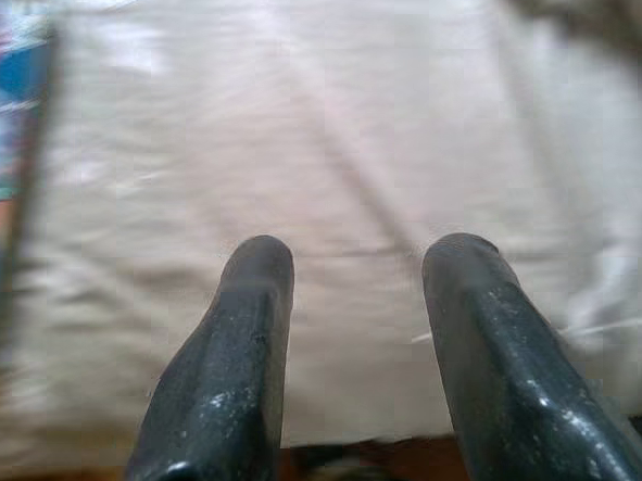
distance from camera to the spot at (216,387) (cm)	6
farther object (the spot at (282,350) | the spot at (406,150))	spot at (406,150)
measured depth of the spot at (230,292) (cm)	7
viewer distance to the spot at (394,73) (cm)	19
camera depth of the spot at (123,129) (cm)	19
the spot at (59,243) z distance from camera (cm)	18
